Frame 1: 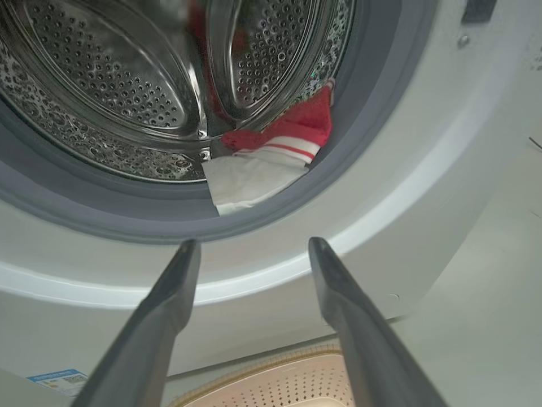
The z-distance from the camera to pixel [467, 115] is 19.5 cm.
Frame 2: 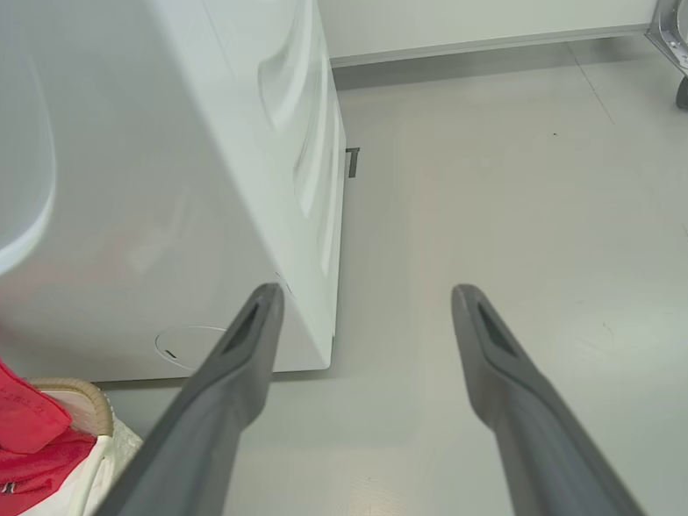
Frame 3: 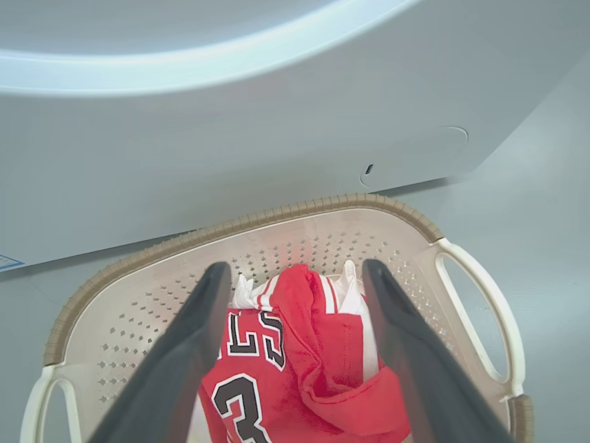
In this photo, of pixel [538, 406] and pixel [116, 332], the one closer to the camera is pixel [116, 332].
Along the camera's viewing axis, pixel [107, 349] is 22.8 cm out.
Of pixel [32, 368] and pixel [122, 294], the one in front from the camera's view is pixel [122, 294].
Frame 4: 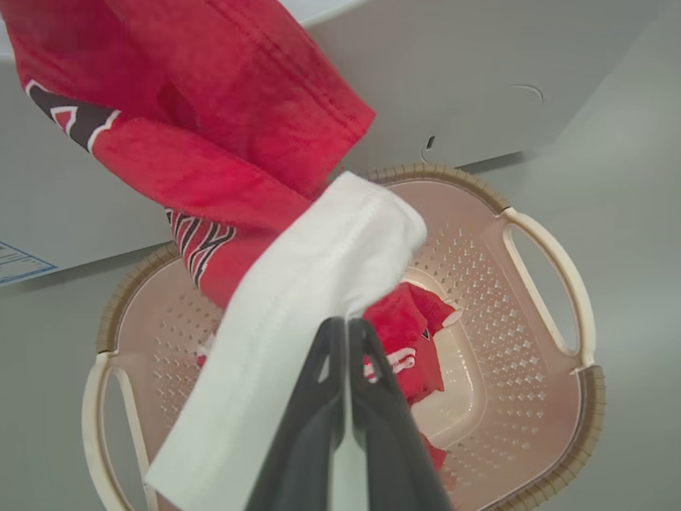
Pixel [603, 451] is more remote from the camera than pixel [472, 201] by 9.3 cm.
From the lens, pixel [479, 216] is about 26.5 cm away.
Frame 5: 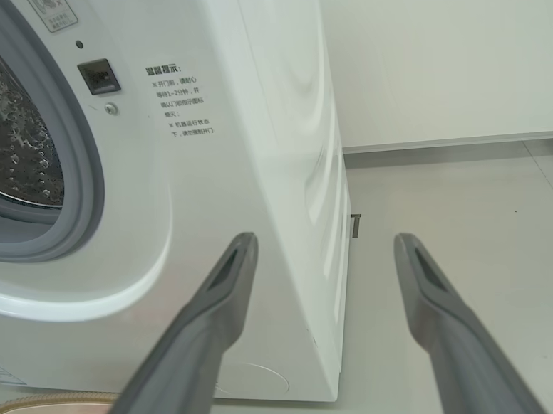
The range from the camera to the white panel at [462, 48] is 70.2 cm.
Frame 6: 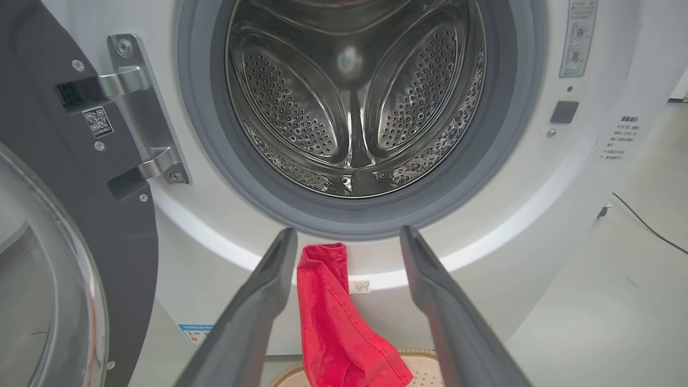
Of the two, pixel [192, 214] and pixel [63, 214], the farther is pixel [192, 214].
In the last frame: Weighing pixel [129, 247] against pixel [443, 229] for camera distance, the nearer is pixel [129, 247].
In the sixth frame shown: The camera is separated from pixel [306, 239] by 31.4 cm.
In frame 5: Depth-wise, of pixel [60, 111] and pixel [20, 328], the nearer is pixel [60, 111].
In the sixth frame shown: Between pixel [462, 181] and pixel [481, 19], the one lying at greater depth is pixel [462, 181].
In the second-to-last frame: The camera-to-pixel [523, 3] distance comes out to 63.8 cm.
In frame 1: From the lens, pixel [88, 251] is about 20.9 cm away.
